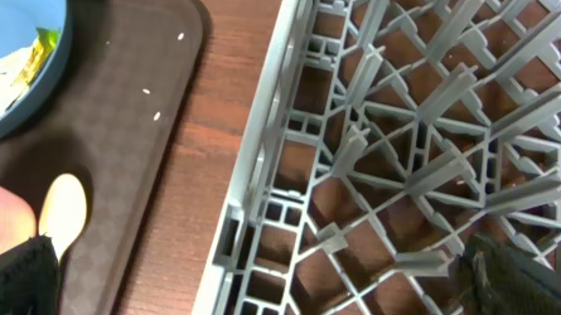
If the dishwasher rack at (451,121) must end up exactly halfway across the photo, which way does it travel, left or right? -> left
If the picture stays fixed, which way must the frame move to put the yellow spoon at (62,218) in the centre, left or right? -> left
